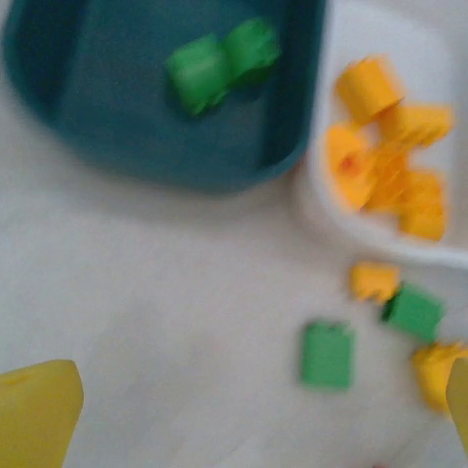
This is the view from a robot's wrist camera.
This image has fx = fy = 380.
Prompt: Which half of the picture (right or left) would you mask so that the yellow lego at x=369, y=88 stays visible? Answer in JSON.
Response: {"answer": "left"}

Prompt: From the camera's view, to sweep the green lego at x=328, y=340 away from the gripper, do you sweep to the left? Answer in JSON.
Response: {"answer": "no"}

